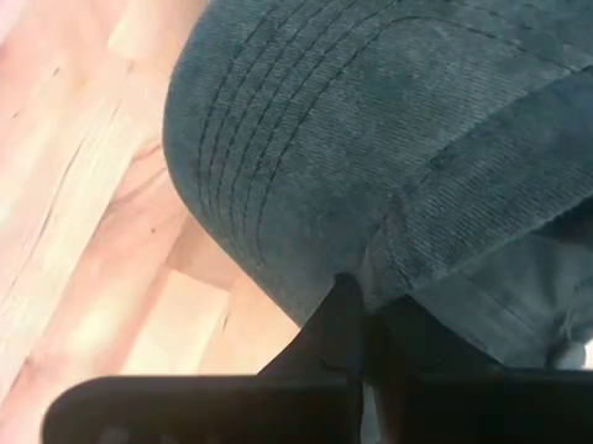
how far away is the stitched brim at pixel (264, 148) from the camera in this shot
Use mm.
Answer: 111
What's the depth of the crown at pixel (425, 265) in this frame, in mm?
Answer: 82
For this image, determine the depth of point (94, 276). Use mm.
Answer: 253
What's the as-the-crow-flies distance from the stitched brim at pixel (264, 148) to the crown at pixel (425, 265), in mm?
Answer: 54
